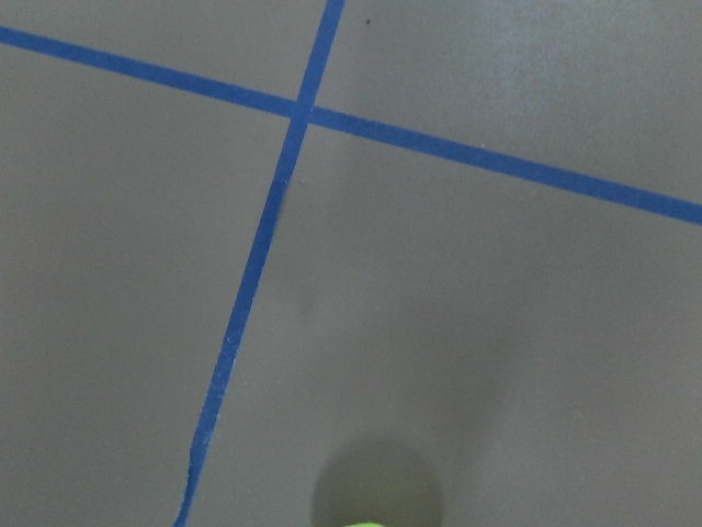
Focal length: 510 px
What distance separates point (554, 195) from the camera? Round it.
27 centimetres

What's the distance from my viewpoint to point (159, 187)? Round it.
29 centimetres

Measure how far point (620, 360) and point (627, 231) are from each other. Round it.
7 centimetres

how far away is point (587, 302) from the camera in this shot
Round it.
26 centimetres

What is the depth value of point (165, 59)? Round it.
29 centimetres

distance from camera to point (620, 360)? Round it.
26 centimetres

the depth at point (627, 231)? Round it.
26 centimetres

